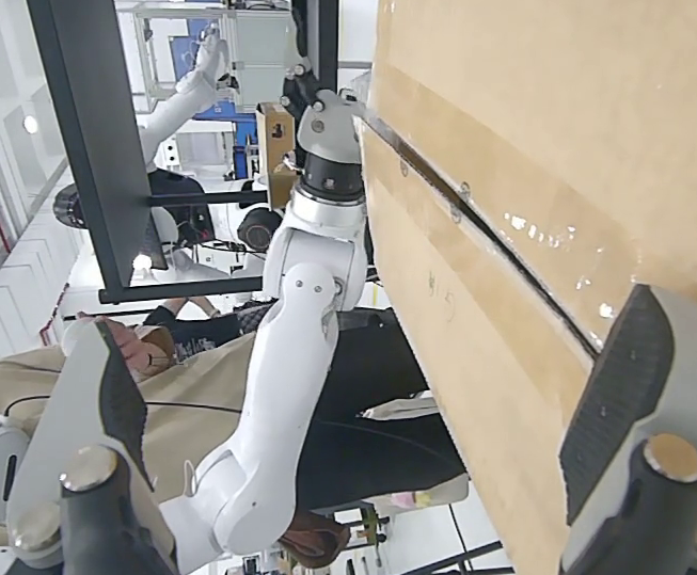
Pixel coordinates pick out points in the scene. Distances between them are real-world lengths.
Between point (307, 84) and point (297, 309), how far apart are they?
0.215 m

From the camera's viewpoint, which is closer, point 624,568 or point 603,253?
point 624,568

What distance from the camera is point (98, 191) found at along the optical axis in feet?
2.338

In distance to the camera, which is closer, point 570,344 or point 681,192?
point 681,192

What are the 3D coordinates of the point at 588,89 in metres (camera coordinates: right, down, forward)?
(0.057, -0.047, 0.116)

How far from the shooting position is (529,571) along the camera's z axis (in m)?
0.174

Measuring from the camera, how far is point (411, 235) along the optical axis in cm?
25.1

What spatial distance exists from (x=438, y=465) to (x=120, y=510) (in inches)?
35.51

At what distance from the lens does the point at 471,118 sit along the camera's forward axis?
0.584ft

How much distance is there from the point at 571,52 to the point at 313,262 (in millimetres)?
415

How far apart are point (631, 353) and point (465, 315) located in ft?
0.370

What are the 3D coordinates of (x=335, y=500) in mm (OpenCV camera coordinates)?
(-22, 369, 902)

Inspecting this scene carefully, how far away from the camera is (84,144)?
67.9 centimetres

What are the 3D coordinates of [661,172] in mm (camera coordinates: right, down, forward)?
(62, -22, 97)

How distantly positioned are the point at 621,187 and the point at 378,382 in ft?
2.828

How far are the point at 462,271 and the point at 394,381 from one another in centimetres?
78.2

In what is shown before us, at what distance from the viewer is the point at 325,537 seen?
1326mm

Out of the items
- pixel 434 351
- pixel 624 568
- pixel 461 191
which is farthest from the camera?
pixel 434 351

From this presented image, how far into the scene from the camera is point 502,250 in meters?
0.163

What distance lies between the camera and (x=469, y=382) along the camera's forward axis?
0.652 feet

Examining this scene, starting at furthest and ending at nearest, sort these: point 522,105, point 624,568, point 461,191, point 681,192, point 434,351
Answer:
point 434,351 > point 461,191 > point 522,105 > point 681,192 > point 624,568

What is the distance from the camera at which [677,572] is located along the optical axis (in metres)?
0.061
